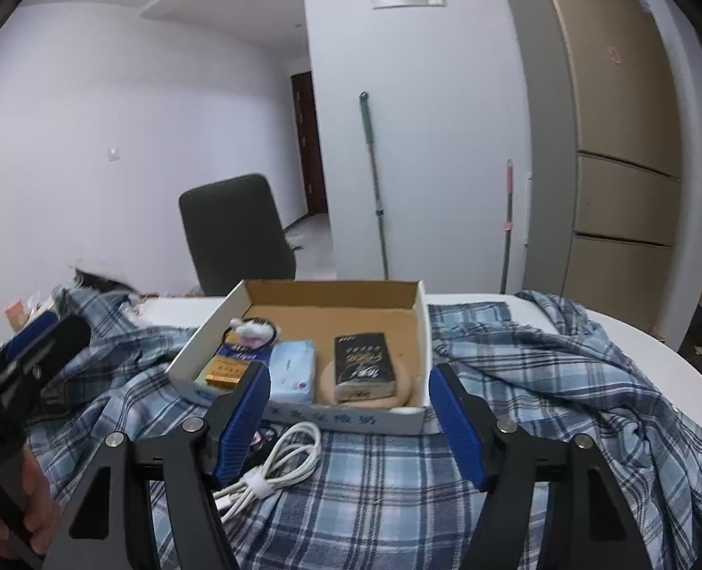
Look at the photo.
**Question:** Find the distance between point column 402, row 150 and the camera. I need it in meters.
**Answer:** 1.148

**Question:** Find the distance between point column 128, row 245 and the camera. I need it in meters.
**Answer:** 1.429

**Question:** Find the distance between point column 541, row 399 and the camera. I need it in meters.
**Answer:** 0.208

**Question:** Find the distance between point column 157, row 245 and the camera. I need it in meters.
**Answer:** 1.687

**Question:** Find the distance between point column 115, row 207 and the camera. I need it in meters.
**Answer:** 1.290

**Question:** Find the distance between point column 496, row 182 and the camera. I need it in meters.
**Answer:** 1.103

